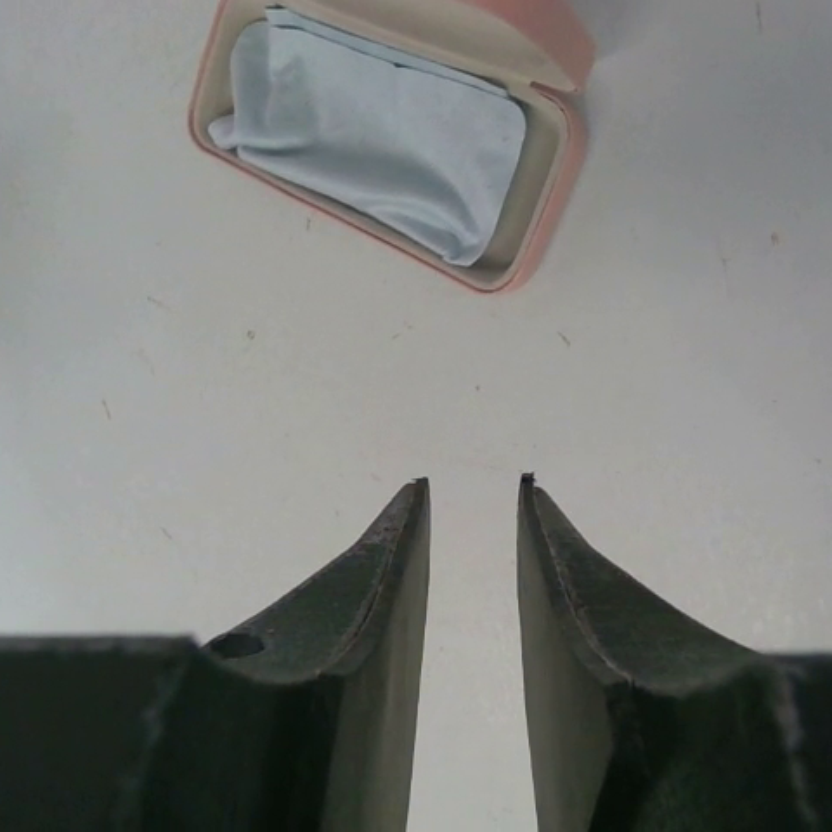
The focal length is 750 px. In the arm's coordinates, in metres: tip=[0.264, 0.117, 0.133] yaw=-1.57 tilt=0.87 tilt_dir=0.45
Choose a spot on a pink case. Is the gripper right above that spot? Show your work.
Pink case: pixel (517, 42)
Going straight down, the gripper lands at: (636, 424)
Offset right in the image ≈ -0.027 m
Offset up in the image ≈ 0.116 m
Image right, in the arm's axes = (cos(yaw), sin(yaw)) = (cos(-1.57), sin(-1.57)) = (0.001, -1.000)
Image up, in the arm's axes = (-sin(yaw), cos(yaw)) = (1.000, 0.001)
Move = offset right × image right + offset up × image up = -0.027 × (0.001, -1.000) + 0.116 × (1.000, 0.001) = (0.116, 0.027) m
Goal = tip + move = (0.264, 0.117) + (0.116, 0.027) = (0.380, 0.144) m
Length of the move = √(0.116² + 0.027²) = 0.119 m
Lined up (within 0.02 m)? 0.119 ≥ 0.02, so no
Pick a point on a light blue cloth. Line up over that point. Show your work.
Light blue cloth: pixel (373, 125)
Going straight down, the gripper lands at: (636, 424)
Offset right in the image ≈ -0.101 m
Offset up in the image ≈ 0.108 m
Image right, in the arm's axes = (cos(yaw), sin(yaw)) = (cos(-1.57), sin(-1.57)) = (0.001, -1.000)
Image up, in the arm's axes = (-sin(yaw), cos(yaw)) = (1.000, 0.001)
Move = offset right × image right + offset up × image up = -0.101 × (0.001, -1.000) + 0.108 × (1.000, 0.001) = (0.108, 0.101) m
Goal = tip + move = (0.264, 0.117) + (0.108, 0.101) = (0.372, 0.218) m
Length of the move = √(0.108² + 0.101²) = 0.148 m
Lined up already (within 0.02 m)? 0.148 ≥ 0.02, so no
